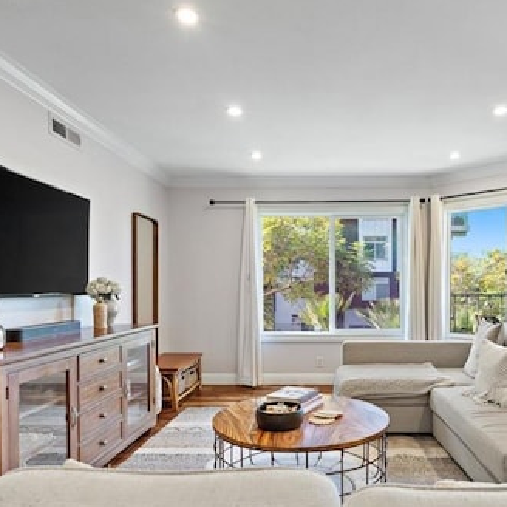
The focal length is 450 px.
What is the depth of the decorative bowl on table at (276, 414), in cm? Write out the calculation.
Edge pixels: (254, 415), (303, 416)
Real size ≈ 24.8 cm
Size in the image = sqrt((303 - 254)^2 + (416 - 415)^2) = 49 px
Depth = focal length * real size / size in the image = 450 * 24.8 / 49 = 227.8 cm
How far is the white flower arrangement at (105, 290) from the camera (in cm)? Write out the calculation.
Edge pixels: (86, 289), (121, 289)
Real size ≈ 26.1 cm
Size in the image = 121 - 86 = 35 px
Depth = focal length * real size / size in the image = 450 * 26.1 / 35 = 335.6 cm
